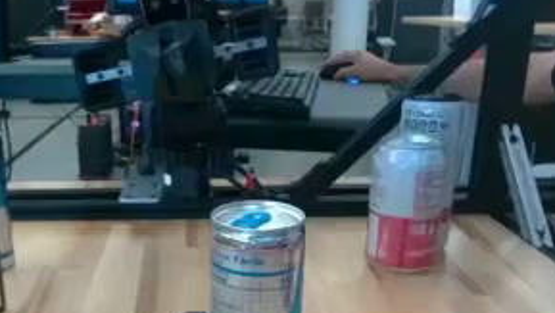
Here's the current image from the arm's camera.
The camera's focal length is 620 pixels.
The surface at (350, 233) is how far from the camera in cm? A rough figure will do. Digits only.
72
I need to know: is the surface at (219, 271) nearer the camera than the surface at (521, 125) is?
yes
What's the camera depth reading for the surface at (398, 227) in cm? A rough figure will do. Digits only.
61
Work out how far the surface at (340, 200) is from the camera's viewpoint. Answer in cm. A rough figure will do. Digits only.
79
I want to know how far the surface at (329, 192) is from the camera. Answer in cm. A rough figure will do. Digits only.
81
